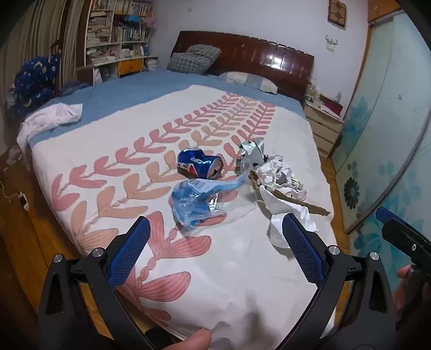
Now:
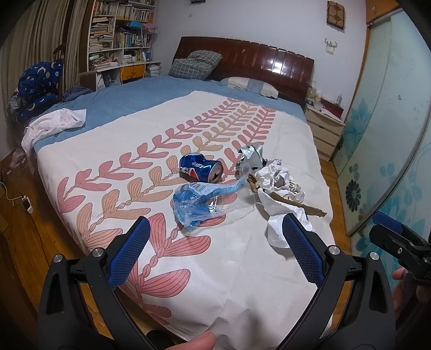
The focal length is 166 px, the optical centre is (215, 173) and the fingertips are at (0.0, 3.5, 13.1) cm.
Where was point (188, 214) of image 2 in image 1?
[188, 213]
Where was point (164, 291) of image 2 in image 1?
[163, 295]
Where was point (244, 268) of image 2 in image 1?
[246, 270]
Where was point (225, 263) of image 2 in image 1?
[227, 264]
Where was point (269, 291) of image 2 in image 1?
[272, 293]
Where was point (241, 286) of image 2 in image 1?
[243, 288]
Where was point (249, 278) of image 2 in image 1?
[251, 280]
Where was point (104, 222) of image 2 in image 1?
[99, 222]
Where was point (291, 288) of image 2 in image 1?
[293, 289]
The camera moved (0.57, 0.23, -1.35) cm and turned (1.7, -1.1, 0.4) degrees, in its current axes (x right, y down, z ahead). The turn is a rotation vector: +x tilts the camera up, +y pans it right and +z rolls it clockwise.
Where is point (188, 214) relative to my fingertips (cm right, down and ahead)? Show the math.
Same point in image 1: (188, 213)
Lens distortion: small
Without the rotation = (188, 213) rotated by (-1.7, 1.1, -0.4) degrees = (191, 218)
Disparity in y = 218 - 214 = 4 px, too small to triangulate
Depth by eye ≈ 24.4 cm
Right of the camera ≈ -4.1 cm
Down from the camera ≈ 6.3 cm
From the fingertips = (right, down, depth) - fingertips = (-4.1, 6.3, 24.4) - (0.0, 3.5, 13.1) = (-4.1, 2.8, 11.3) cm
Would closing now pinch that exact spot? no
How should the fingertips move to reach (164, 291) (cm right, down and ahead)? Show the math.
Same point in image 1: (163, 295)
Lens distortion: too large to triangulate
Depth by eye ≈ 15.5 cm
Right of the camera ≈ -6.1 cm
Down from the camera ≈ 14.2 cm
From the fingertips = (right, down, depth) - fingertips = (-6.1, 14.2, 15.5) - (0.0, 3.5, 13.1) = (-6.1, 10.7, 2.4) cm
Would closing now pinch that exact spot? no
